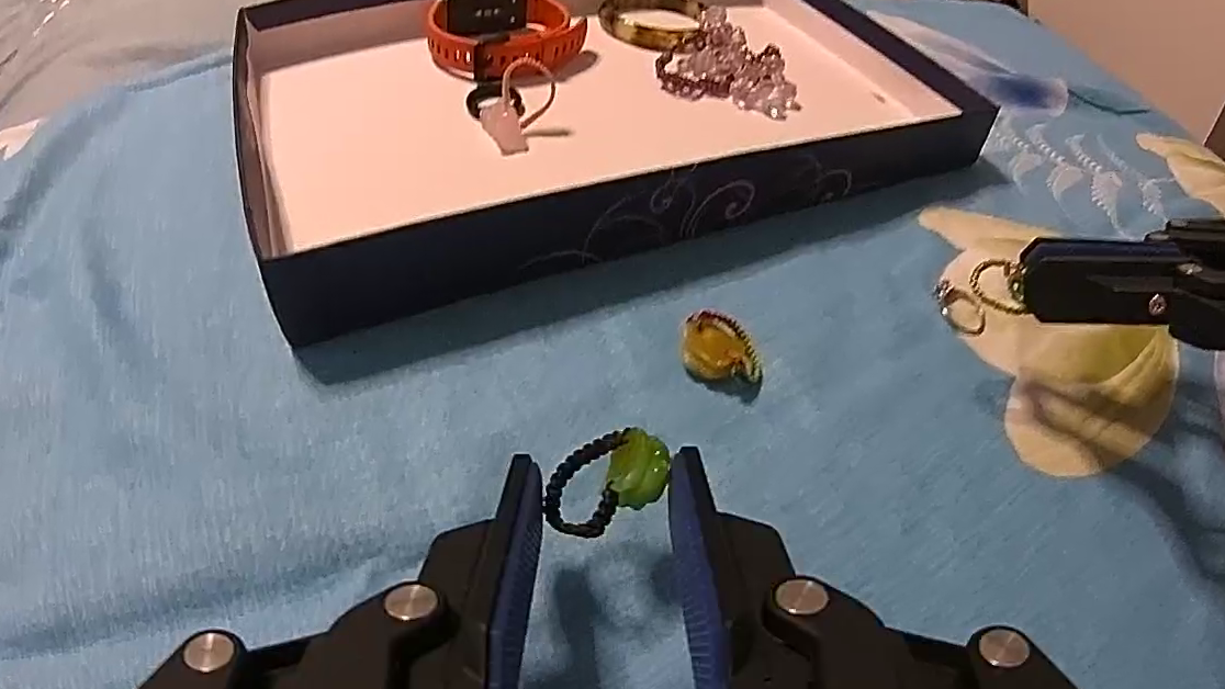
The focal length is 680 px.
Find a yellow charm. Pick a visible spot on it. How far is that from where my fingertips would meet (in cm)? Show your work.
Where the fingertips would meet: pixel (600, 475), depth ≈ 13.1 cm
Yellow charm: pixel (719, 350), depth ≈ 17.7 cm
Ahead = object depth − fingertip depth = 17.7 − 13.1 = 4.6 cm
Right of the fingertips ≈ 3.1 cm
Down from the fingertips ≈ -2.1 cm
Distance = √(ahead² + right² + down²) = √(4.6² + 3.1² + (-2.1)²) = 5.9 cm
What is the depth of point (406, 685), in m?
0.068
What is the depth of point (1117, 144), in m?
0.337
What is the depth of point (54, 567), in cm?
11.3
